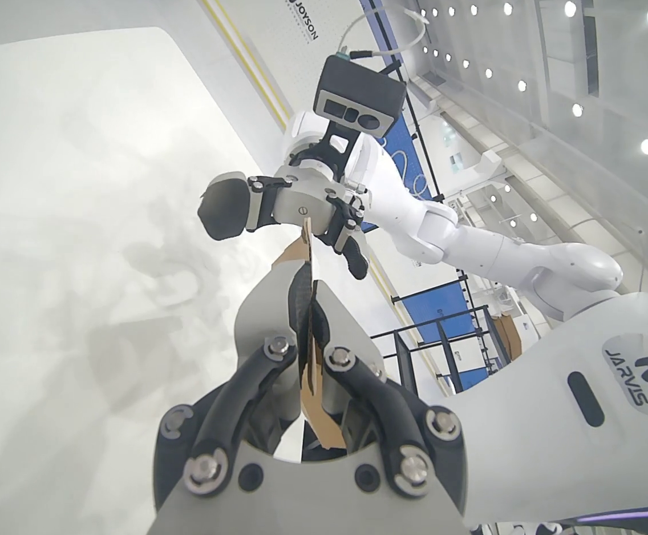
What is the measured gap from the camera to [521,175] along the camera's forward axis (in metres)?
4.84

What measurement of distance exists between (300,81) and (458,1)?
14.397ft

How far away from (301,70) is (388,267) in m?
2.57

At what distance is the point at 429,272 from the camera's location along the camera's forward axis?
153.36 inches

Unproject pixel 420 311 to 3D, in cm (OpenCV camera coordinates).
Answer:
(143.1, 65.5, 407.7)

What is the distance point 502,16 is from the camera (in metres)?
4.09

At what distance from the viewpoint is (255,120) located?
90.48 inches

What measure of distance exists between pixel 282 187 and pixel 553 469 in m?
0.48

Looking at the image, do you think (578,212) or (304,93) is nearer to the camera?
(304,93)

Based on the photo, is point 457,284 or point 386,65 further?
point 457,284

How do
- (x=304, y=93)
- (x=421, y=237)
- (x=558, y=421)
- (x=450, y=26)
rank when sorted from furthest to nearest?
(x=450, y=26), (x=304, y=93), (x=421, y=237), (x=558, y=421)

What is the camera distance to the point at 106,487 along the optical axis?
18.4 centimetres

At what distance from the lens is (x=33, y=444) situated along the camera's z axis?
156 mm

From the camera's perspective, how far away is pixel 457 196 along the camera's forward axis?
552.2 centimetres

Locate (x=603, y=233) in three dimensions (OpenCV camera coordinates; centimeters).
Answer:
(395.1, -48.6, 376.9)

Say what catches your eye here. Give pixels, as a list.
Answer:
- carton (314, 402)

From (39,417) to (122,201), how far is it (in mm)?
222

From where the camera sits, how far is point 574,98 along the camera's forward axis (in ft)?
12.16
